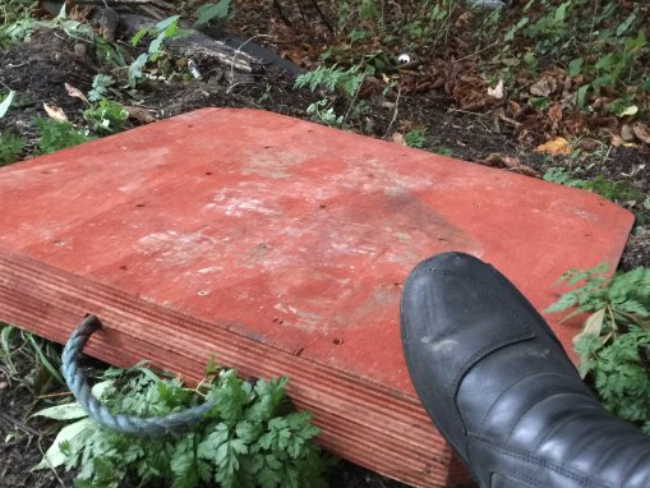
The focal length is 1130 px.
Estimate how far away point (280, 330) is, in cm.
85.9
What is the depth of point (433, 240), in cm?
100.0
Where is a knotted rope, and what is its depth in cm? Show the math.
Pixel: (98, 406)
Endpoints: (63, 354), (176, 432)
Apparent size = sqrt((176 - 63)**2 + (432 - 354)**2) = 137 px
Actual size ~ 10.1 cm
Distance = focal length * actual size / apparent size = 1130 * 10.1 / 137 = 83.3 cm
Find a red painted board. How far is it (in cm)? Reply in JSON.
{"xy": [257, 252], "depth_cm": 96.3}
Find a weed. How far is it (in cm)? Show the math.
Pixel: (202, 451)
Endpoints: (38, 413), (317, 449)
Apparent size = sqrt((317 - 38)**2 + (449 - 413)**2) = 281 px
Actual size ~ 20.4 cm
Distance = focal length * actual size / apparent size = 1130 * 20.4 / 281 = 82.0 cm
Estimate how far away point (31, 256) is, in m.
0.938
